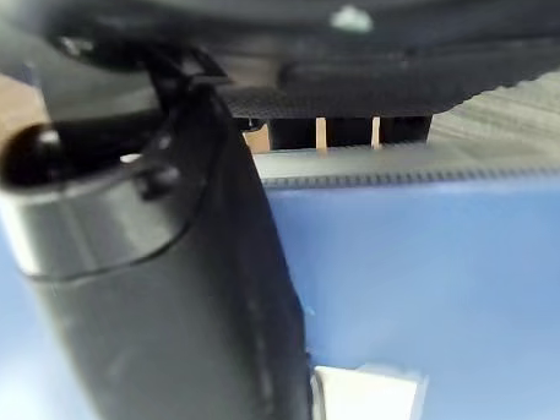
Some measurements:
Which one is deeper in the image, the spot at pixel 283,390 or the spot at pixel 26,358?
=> the spot at pixel 26,358
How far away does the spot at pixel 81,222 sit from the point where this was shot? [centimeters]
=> about 4.4 cm
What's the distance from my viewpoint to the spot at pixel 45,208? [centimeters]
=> about 4.3 cm
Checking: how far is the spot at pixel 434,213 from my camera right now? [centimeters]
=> about 5.9 cm
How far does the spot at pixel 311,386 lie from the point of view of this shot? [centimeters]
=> about 7.4 cm
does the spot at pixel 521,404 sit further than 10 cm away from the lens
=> no
